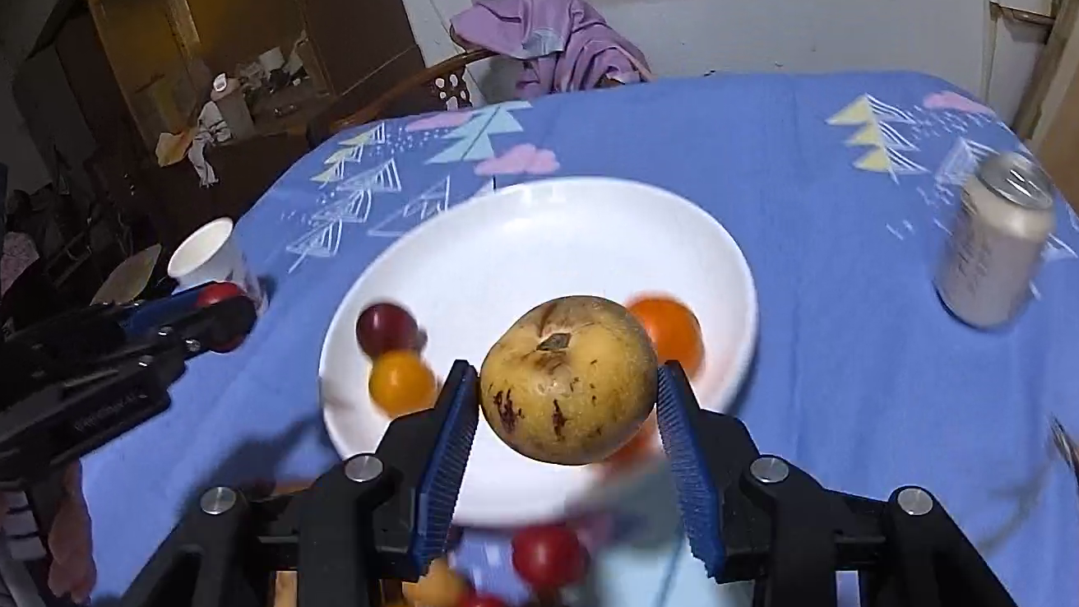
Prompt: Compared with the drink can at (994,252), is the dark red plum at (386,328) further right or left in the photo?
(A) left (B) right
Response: A

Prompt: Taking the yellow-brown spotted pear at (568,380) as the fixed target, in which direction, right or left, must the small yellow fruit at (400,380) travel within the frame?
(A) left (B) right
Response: B

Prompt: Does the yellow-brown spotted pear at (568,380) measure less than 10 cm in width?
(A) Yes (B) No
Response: A

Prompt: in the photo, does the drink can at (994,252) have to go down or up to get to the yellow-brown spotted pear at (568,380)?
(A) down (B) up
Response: A

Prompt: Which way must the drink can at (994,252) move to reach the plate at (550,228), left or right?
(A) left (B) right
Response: A

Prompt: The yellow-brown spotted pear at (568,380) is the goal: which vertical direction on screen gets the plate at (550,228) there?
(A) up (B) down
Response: B

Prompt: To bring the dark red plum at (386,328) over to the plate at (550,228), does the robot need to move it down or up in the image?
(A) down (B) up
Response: B

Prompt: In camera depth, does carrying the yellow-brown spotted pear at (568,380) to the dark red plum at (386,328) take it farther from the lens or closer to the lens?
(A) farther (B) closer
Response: A

